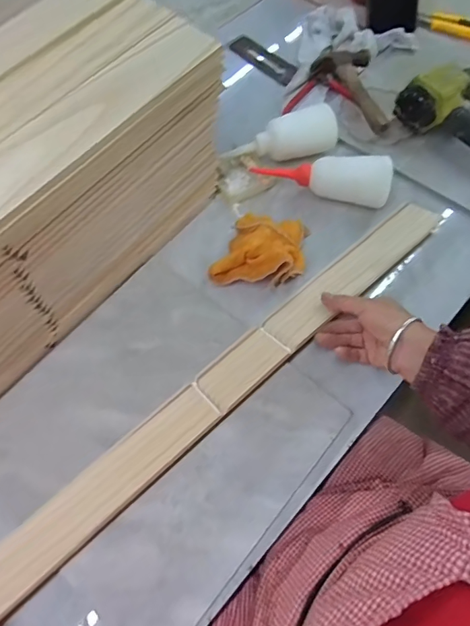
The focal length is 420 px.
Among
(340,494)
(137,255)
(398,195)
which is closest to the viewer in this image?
(340,494)

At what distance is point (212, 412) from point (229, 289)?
0.516 ft

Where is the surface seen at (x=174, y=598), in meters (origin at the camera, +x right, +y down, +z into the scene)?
(-0.055, 0.256, 0.377)

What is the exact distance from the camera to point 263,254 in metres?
0.495

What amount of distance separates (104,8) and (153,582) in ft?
1.778

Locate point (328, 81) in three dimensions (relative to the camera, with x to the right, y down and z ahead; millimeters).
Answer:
(148, -364, 662)

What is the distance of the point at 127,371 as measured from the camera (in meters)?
0.474

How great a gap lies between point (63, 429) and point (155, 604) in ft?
0.622

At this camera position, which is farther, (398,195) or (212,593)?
(398,195)

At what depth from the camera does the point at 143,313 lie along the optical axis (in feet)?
1.662

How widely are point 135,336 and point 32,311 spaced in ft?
0.371

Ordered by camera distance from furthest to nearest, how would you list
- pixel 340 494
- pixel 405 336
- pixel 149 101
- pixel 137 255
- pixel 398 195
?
pixel 398 195 > pixel 137 255 > pixel 340 494 > pixel 405 336 > pixel 149 101

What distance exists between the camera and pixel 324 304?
0.473 m

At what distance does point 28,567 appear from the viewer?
389mm

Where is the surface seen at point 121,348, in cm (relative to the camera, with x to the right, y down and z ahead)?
(-13.1, 4.1, 48.4)

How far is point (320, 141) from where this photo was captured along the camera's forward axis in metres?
0.600

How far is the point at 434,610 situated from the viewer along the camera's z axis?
20.8 centimetres

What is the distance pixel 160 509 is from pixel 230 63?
672 millimetres

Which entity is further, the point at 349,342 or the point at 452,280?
the point at 452,280

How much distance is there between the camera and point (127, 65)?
375mm

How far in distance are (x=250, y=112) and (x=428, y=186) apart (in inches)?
10.87

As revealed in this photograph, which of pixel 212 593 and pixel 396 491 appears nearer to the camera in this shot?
pixel 212 593

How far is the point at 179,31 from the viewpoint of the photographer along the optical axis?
1.292 ft
